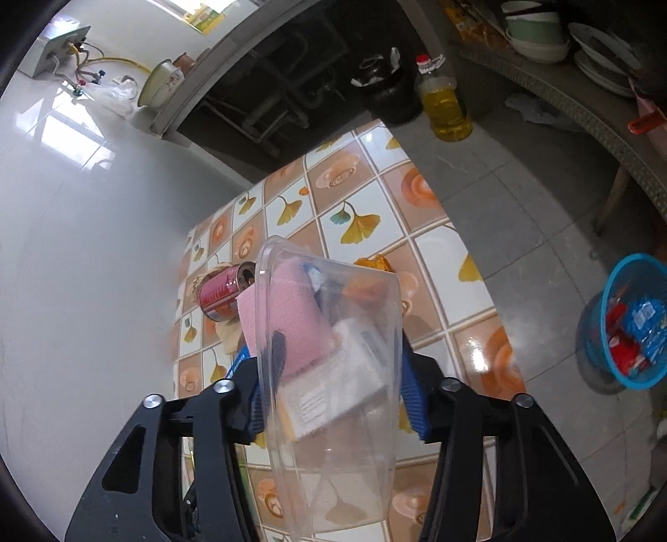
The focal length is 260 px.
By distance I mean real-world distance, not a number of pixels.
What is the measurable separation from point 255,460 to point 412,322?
0.874 ft

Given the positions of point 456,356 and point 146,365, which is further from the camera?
point 146,365

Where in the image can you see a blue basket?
(630,325)

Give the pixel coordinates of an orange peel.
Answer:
(373,265)

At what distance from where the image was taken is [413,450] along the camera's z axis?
17.1cm

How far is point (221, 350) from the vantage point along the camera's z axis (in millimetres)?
364

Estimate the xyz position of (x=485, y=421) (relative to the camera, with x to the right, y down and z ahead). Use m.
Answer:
(0.047, 0.047, 0.062)

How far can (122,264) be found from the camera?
470mm

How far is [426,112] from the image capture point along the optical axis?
0.793 meters

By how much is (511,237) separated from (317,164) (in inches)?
22.59

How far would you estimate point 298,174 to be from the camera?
15.66 inches

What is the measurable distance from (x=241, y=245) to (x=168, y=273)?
34.4cm

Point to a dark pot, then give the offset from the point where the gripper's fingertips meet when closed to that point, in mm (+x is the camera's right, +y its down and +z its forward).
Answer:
[390,96], offset (204, -761, 713)

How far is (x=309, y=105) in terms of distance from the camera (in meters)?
1.134

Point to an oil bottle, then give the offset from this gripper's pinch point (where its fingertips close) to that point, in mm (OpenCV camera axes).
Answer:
(444, 104), offset (367, -634, 569)

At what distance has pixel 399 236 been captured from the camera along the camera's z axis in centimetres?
25.2

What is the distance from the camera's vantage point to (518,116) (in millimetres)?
665

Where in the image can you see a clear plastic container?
[334,375]

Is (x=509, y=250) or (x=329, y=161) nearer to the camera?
(x=329, y=161)

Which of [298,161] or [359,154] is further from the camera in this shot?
[298,161]

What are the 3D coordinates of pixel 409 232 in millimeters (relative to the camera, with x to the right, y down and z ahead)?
(69, -42, 248)

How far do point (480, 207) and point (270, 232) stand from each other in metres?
0.637
